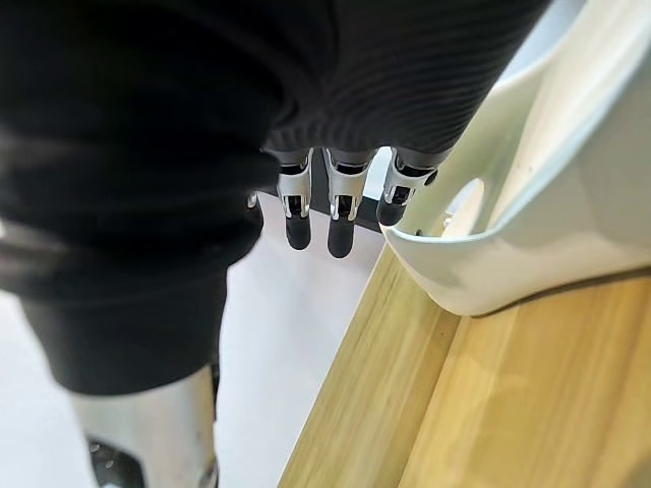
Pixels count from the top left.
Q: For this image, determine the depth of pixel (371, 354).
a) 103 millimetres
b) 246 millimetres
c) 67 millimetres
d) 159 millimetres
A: b) 246 millimetres
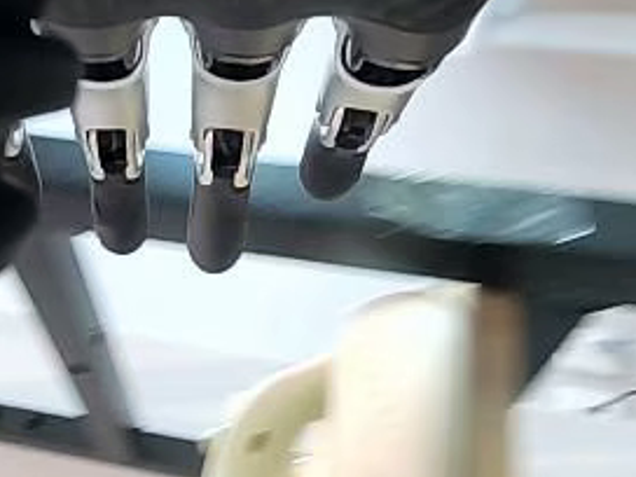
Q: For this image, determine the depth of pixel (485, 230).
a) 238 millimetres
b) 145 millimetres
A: a) 238 millimetres
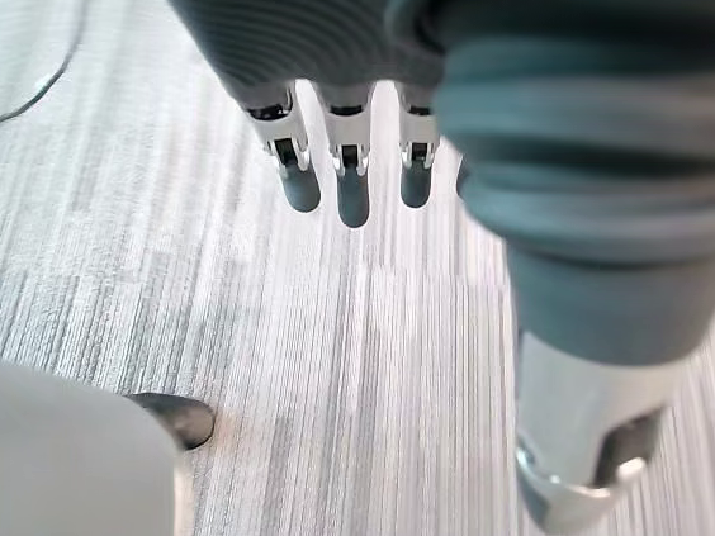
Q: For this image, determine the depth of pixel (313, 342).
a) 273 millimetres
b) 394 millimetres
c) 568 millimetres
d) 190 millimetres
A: c) 568 millimetres
